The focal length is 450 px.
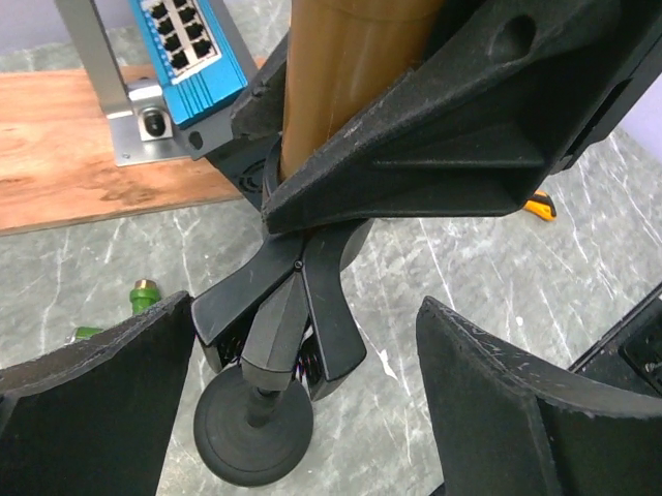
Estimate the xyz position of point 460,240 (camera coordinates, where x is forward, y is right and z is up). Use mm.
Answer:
(567, 164, 10)

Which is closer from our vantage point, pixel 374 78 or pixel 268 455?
pixel 374 78

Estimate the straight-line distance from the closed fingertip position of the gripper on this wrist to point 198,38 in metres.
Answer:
0.17

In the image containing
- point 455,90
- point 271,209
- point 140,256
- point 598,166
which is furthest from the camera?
point 598,166

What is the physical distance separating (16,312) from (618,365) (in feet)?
2.14

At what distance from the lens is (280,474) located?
1.274 feet

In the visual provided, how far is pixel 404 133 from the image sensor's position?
0.11 meters

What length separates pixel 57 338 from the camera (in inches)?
16.31

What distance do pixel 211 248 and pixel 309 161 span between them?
392 millimetres

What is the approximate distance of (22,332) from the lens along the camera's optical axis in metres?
0.41

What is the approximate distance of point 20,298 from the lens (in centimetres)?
42.4

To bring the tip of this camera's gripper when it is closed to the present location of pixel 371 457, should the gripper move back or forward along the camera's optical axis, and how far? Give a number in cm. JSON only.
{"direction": "forward", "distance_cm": 27.4}

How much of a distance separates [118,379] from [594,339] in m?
0.58

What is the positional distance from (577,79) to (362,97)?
0.05m

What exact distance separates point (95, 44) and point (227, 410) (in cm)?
35.6

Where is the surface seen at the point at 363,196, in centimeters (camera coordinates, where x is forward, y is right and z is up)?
(13.3, 1.0, 1.5)

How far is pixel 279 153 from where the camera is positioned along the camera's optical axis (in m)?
0.16

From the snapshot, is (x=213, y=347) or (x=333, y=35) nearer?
(x=333, y=35)

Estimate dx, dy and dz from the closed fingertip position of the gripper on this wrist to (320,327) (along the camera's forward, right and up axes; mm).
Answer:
(-15, 5, -5)

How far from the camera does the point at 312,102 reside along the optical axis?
0.12m

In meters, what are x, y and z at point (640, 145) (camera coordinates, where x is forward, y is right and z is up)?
(0.772, 0.534, 0.178)

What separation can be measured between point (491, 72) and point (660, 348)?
594 mm

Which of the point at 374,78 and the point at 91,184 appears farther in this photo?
the point at 91,184

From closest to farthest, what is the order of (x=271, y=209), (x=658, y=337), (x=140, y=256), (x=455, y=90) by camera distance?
(x=455, y=90)
(x=271, y=209)
(x=140, y=256)
(x=658, y=337)

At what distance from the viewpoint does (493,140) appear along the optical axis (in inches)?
4.83

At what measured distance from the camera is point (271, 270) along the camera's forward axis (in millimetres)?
143

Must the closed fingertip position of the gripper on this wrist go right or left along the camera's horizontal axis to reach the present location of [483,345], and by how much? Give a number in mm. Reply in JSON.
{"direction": "right", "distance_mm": 43}
